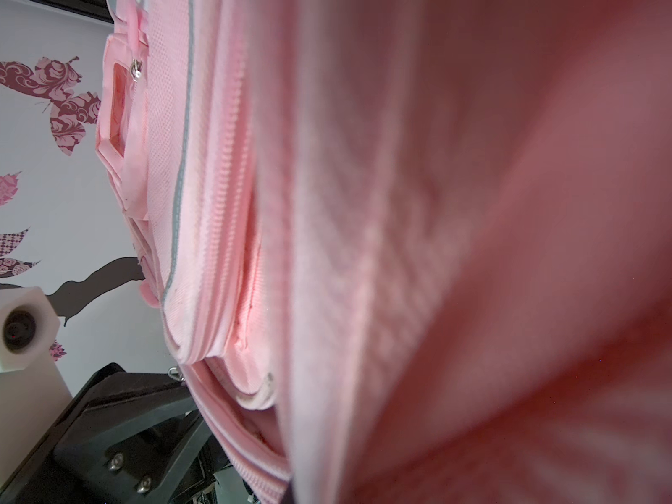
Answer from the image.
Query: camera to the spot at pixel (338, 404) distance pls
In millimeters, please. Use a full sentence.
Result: In camera coordinates, the spot at pixel (338, 404) has a depth of 62 mm.
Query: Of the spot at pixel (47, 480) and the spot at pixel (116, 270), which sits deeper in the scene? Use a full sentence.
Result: For the spot at pixel (47, 480) versus the spot at pixel (116, 270), the deeper object is the spot at pixel (116, 270).
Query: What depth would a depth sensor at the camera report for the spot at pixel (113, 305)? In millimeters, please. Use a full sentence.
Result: The spot at pixel (113, 305) lies at roughly 627 mm from the camera.
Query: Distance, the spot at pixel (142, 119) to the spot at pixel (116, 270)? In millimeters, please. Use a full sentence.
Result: The segment joining the spot at pixel (142, 119) and the spot at pixel (116, 270) has a length of 571 mm.
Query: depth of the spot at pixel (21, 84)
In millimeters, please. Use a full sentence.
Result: The z-distance from the camera to the spot at pixel (21, 84) is 532 mm.
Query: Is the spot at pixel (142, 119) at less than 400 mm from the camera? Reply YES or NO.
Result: YES
